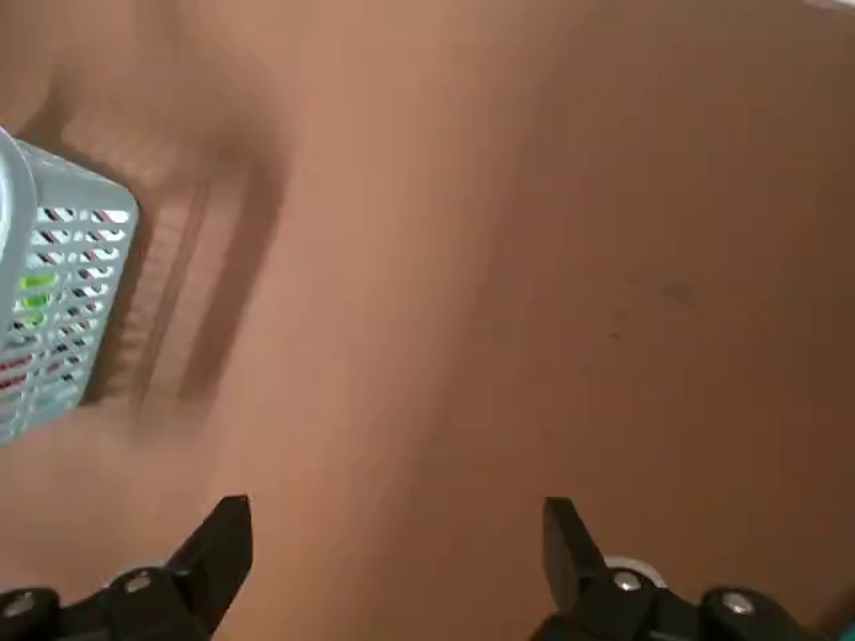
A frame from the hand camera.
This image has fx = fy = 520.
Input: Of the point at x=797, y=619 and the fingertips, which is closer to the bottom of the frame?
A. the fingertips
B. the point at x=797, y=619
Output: B
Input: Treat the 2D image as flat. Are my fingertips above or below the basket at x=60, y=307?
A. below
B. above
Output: A
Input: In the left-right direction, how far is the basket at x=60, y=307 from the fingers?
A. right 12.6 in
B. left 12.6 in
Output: B
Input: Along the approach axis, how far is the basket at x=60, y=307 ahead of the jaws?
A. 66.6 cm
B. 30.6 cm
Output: B
